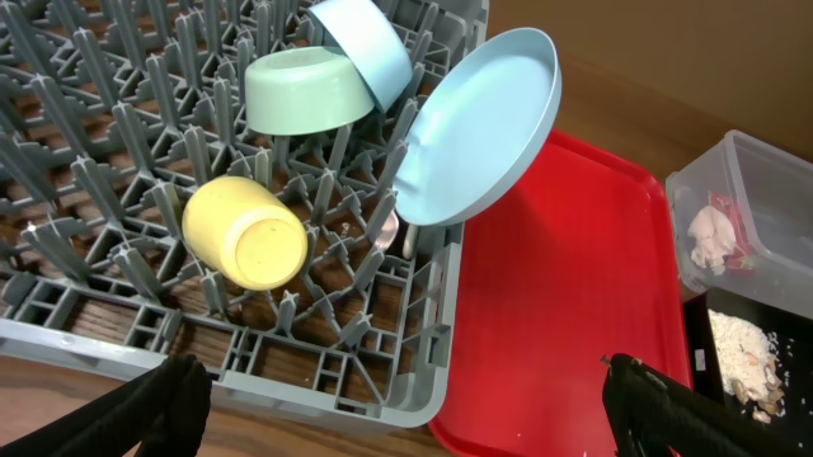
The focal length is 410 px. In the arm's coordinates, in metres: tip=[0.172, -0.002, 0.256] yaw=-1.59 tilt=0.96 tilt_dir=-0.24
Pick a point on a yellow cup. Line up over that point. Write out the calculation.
Yellow cup: at (244, 232)
Going straight down, the gripper lands at: (316, 412)
Offset right in the picture ≈ -0.057 m
Offset up in the picture ≈ 0.100 m
Picture right, in the arm's axes = (cos(yaw), sin(yaw)) = (cos(-1.59), sin(-1.59)) = (-0.019, -1.000)
Picture up, in the arm's axes = (-sin(yaw), cos(yaw)) = (1.000, -0.019)
Move = offset right × picture right + offset up × picture up = -0.057 × (-0.019, -1.000) + 0.100 × (1.000, -0.019) = (0.101, 0.055) m
New position = tip + move = (0.172, -0.002) + (0.101, 0.055) = (0.273, 0.053) m
Distance to move = √(0.101² + 0.055²) = 0.115 m
Already lined up (within 0.02 m)? 0.115 ≥ 0.02, so no
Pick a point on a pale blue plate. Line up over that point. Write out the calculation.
Pale blue plate: at (484, 121)
Going straight down, the gripper lands at: (316, 412)
Offset right in the picture ≈ 0.121 m
Offset up in the picture ≈ 0.241 m
Picture right, in the arm's axes = (cos(yaw), sin(yaw)) = (cos(-1.59), sin(-1.59)) = (-0.019, -1.000)
Picture up, in the arm's axes = (-sin(yaw), cos(yaw)) = (1.000, -0.019)
Move = offset right × picture right + offset up × picture up = 0.121 × (-0.019, -1.000) + 0.241 × (1.000, -0.019) = (0.239, -0.126) m
New position = tip + move = (0.172, -0.002) + (0.239, -0.126) = (0.411, -0.128) m
Distance to move = √(0.239² + (-0.126)²) = 0.270 m
Already lined up (within 0.02 m)? 0.270 ≥ 0.02, so no
